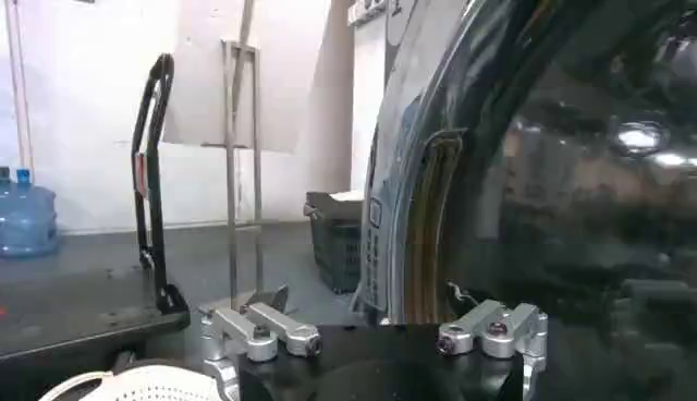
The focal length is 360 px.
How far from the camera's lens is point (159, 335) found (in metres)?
0.914

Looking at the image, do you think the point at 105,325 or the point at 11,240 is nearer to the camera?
the point at 105,325

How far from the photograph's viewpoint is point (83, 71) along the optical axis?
8.148 ft

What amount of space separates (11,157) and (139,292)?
212.1 cm

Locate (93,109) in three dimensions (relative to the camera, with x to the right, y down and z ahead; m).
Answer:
(-1.865, -0.694, 2.536)

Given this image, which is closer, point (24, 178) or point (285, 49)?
point (285, 49)

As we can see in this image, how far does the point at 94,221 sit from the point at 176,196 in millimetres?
595

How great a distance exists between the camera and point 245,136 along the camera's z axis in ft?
4.570

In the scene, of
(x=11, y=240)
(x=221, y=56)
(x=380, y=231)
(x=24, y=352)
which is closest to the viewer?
(x=380, y=231)

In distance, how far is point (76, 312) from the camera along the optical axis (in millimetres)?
950

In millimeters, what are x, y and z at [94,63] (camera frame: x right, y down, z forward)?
(-1840, -1014, 2511)

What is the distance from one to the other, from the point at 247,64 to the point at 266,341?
137.9 centimetres

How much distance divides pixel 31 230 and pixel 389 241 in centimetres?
263.2

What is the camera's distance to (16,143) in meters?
2.347

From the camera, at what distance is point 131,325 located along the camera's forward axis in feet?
2.932

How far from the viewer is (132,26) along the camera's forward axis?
259.9cm

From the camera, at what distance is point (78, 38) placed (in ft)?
8.051

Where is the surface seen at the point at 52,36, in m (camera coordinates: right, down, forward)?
(-2.024, -1.145, 2.382)

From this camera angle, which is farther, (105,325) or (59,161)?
(59,161)

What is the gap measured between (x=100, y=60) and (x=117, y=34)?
0.227m

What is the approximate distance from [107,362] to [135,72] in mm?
2475

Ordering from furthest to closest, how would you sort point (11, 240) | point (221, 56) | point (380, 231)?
1. point (11, 240)
2. point (221, 56)
3. point (380, 231)

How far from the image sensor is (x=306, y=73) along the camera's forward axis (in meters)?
1.521
